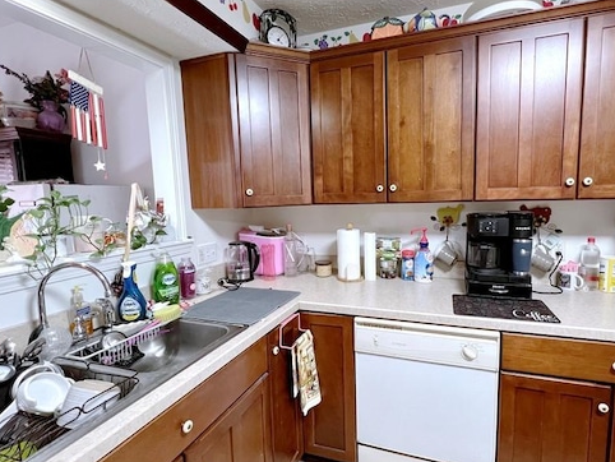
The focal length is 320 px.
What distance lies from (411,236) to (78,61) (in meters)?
2.53

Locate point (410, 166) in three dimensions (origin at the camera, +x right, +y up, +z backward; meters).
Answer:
(0.53, 0.33, -1.56)

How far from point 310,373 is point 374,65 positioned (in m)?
1.53

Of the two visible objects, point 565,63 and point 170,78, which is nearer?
point 565,63

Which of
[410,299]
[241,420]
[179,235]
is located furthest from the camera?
[179,235]

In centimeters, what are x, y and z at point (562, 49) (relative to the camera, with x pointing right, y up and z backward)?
(109, 78, -125)

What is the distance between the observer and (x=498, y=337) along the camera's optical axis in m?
1.19

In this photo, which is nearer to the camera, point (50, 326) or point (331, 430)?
point (50, 326)

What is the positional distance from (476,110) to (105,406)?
172cm

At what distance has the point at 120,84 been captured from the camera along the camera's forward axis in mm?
2207

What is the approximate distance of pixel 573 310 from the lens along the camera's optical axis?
1225mm

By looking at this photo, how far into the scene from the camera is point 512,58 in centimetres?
133

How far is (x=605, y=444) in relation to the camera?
3.54 feet

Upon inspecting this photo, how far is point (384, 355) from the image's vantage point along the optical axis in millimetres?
1385

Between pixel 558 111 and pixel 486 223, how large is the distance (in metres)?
0.57

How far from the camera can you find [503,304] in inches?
53.4

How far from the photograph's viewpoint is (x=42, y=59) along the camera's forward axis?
7.90ft

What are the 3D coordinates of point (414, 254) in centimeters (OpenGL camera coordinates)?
(62, -14, -178)

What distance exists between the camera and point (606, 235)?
4.91ft

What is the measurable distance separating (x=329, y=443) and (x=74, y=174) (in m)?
2.52

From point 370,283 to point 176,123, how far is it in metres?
1.35

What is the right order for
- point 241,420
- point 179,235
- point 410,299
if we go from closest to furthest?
point 241,420 → point 410,299 → point 179,235

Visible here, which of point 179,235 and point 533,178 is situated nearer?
point 533,178
